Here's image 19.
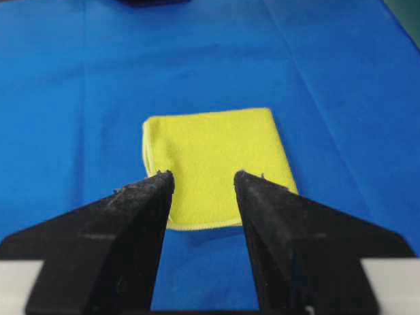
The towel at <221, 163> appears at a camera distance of 456 mm.
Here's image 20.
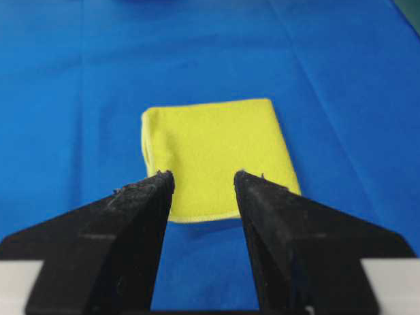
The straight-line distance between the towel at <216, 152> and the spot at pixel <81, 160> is 146 mm.
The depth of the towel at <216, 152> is 453 mm.
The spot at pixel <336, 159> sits 462 mm from the camera.
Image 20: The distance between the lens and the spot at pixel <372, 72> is 559 mm.
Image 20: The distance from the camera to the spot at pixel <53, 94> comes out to 552 mm.
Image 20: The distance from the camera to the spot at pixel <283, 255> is 92 mm.
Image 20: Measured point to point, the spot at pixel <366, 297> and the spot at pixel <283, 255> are 20 mm apart.
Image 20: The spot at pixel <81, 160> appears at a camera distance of 473 mm.
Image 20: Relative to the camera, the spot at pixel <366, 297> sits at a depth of 76 mm.
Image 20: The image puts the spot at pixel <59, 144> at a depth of 491 mm.
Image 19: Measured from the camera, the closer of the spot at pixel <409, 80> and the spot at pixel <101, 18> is the spot at pixel <409, 80>.
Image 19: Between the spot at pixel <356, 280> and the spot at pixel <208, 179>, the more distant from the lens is the spot at pixel <208, 179>.
